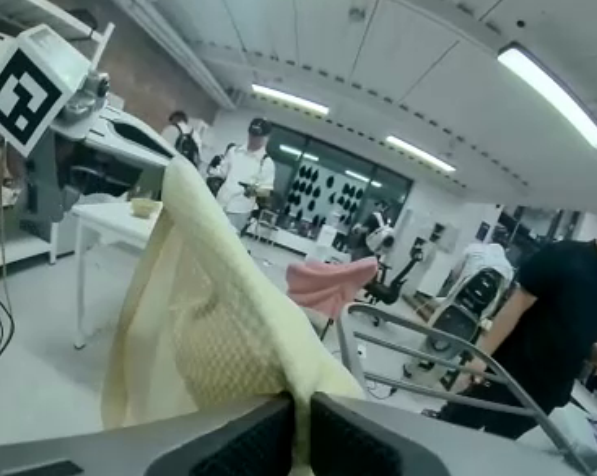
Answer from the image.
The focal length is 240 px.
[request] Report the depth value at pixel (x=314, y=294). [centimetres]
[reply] around 203.9 cm
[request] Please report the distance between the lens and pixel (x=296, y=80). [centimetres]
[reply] around 323.9 cm
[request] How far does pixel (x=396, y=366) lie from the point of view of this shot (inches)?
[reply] around 82.7 in
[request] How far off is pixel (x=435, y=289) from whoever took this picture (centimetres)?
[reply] around 510.1 cm
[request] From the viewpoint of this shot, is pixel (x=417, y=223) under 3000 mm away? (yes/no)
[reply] no
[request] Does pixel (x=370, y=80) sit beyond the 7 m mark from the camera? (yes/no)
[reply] no
